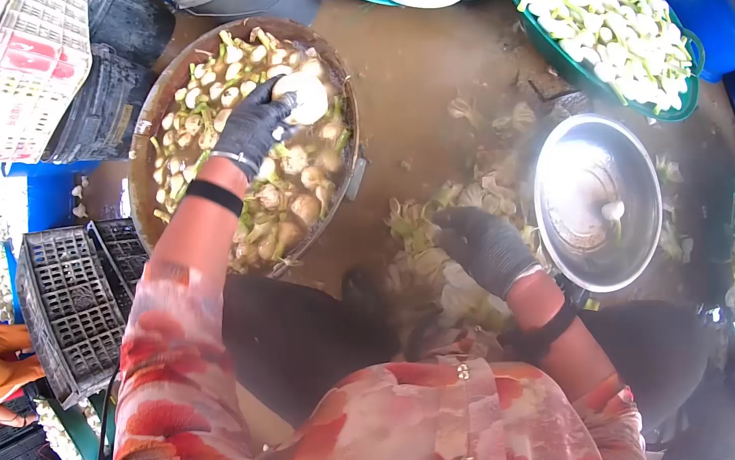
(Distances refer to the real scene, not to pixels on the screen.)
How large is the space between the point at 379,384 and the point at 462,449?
98mm

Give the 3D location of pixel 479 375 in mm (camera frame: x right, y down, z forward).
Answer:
(103, 125, 242)

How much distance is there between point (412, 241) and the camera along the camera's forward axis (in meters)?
0.631

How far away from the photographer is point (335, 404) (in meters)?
0.237

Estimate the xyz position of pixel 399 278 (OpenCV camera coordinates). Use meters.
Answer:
(0.073, 0.109, 0.704)

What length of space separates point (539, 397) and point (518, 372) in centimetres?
3.6

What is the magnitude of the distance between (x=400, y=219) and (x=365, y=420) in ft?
1.657

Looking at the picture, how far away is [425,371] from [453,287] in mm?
287

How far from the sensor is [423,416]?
0.202 m

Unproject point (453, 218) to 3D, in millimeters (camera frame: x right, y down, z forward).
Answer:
(106, -15, 374)

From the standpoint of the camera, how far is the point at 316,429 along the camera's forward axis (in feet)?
0.683

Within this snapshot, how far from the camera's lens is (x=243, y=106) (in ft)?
1.119

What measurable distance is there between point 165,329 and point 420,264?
486 millimetres

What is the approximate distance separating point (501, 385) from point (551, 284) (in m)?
0.145

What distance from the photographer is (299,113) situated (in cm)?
37.7

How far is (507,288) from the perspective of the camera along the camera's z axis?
12.41 inches

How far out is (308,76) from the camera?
0.378 metres

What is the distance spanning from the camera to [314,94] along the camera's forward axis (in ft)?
1.249
